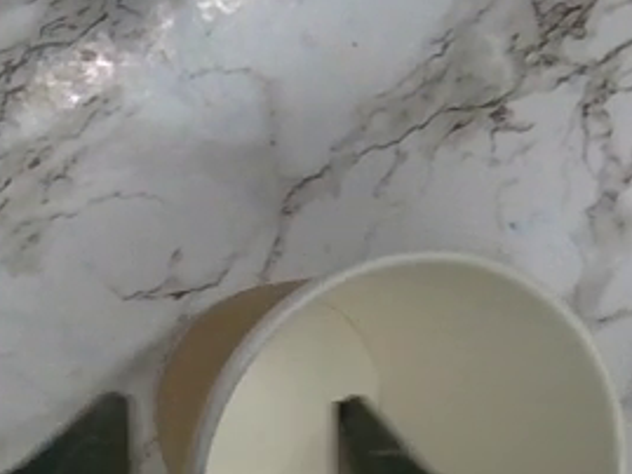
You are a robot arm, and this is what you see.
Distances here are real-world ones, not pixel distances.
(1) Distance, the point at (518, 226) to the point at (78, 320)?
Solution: Roughly 13.1 cm in a straight line.
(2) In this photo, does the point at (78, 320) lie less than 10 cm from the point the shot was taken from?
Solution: no
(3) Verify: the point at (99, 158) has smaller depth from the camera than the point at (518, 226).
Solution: yes
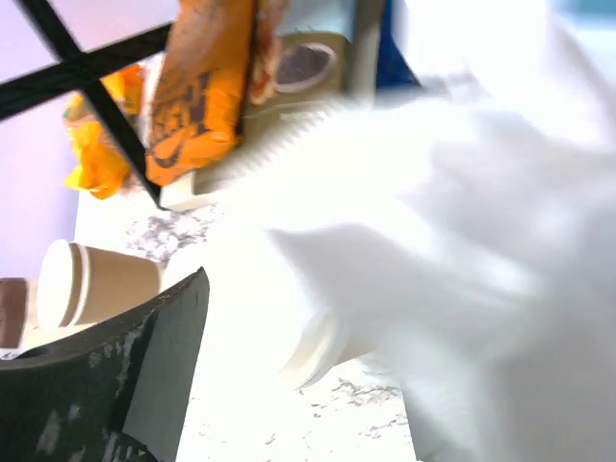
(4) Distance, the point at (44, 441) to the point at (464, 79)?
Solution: Roughly 22.2 cm in a straight line.
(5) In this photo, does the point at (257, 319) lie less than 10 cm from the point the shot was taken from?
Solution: no
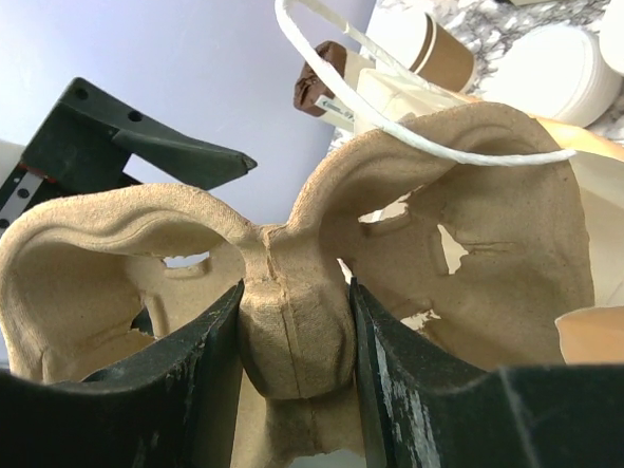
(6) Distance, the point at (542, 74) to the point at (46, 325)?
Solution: Roughly 43.1 cm in a straight line.
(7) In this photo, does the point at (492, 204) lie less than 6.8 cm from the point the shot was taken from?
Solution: no
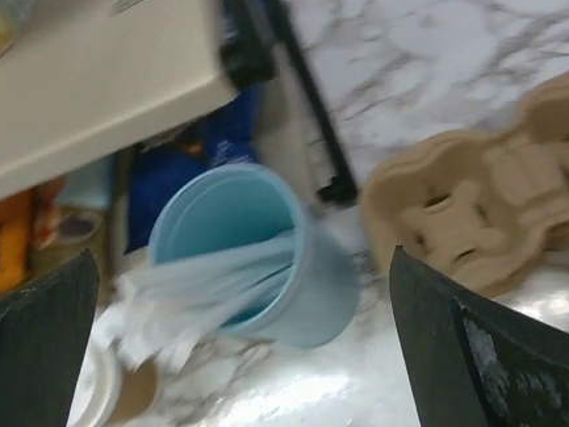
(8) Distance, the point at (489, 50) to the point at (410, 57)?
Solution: Roughly 6.9 cm in a straight line.
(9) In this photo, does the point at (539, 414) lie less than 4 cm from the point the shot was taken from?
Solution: no
